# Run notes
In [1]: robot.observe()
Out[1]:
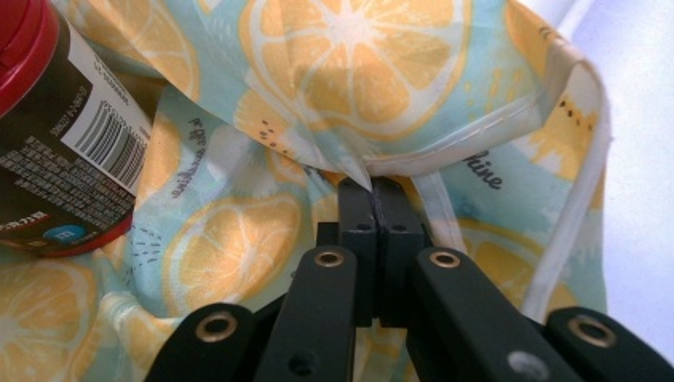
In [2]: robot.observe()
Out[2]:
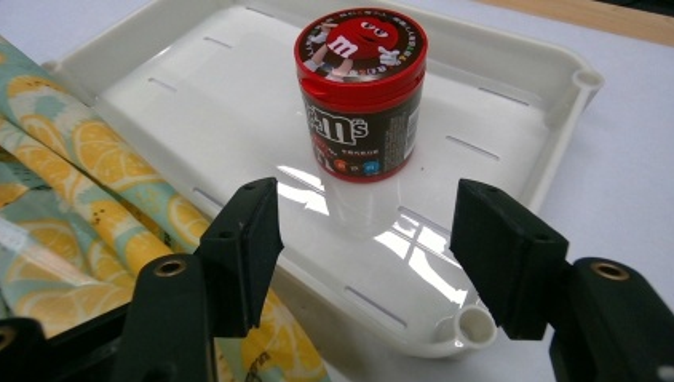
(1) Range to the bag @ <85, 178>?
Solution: It's roughly 14.8 centimetres from the lens.
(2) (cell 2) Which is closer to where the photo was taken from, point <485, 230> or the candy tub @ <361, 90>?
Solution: Point <485, 230> is closer.
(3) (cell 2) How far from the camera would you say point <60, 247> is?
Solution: Close to 13.8 centimetres.
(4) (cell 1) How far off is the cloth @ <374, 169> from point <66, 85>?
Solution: Best guess: 8.3 centimetres.
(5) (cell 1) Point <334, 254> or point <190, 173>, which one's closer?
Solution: Point <334, 254> sits closer.
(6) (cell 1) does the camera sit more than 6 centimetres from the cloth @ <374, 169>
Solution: Yes.
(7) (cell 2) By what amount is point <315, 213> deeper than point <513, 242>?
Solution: Looks like 12.9 centimetres.
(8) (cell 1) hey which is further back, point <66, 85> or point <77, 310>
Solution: Point <77, 310> is deeper.
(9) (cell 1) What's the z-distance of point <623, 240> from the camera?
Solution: Approximately 11.3 centimetres.
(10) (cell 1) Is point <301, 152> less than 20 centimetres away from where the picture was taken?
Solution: Yes.
